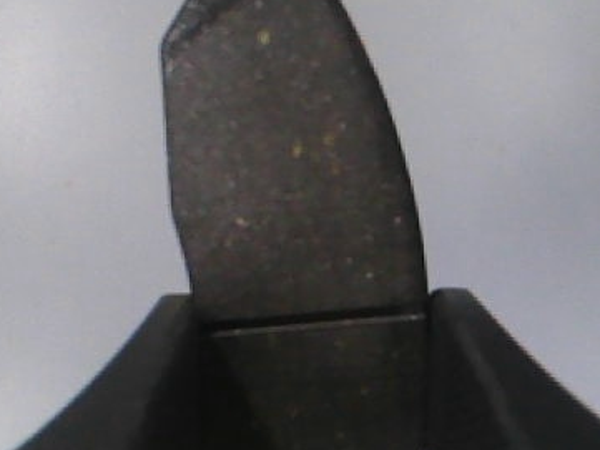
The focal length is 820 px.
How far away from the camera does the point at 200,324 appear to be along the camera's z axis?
0.114 m

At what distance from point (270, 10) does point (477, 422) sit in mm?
59

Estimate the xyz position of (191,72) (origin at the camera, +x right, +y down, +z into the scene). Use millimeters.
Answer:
(-15, -21, 112)

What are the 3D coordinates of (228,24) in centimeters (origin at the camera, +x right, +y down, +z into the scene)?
(-1.0, -2.8, 11.1)

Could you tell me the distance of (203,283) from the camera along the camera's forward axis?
0.374 ft

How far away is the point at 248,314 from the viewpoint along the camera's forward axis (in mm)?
115

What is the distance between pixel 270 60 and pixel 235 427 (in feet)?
0.166

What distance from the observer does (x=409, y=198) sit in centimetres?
11.0

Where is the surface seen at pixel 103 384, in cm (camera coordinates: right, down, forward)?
(-2.1, 1.7, 9.2)

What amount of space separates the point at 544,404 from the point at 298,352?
1.49 inches

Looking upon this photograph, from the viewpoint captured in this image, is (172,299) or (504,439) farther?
(172,299)

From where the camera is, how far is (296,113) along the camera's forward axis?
0.366 feet

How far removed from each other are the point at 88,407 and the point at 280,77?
0.049m

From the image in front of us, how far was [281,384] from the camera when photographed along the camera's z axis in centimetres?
11.6

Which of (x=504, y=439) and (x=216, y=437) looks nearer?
(x=504, y=439)

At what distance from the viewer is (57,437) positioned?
8.2 centimetres

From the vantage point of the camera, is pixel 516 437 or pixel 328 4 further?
pixel 328 4

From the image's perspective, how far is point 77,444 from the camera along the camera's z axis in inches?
3.21

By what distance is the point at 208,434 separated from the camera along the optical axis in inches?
4.56

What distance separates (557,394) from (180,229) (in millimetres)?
53

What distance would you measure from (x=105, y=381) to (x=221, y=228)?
29mm
